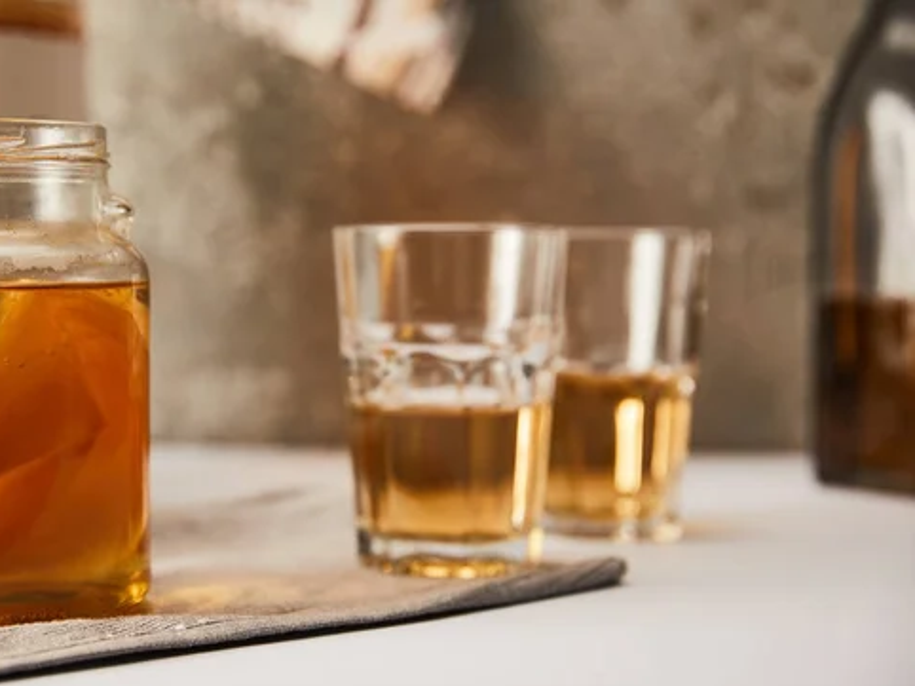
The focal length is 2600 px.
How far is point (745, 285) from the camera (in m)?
1.185
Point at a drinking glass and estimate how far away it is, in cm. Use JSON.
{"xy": [448, 392], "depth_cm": 84.7}
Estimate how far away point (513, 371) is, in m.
0.855
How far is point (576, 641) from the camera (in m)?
0.756
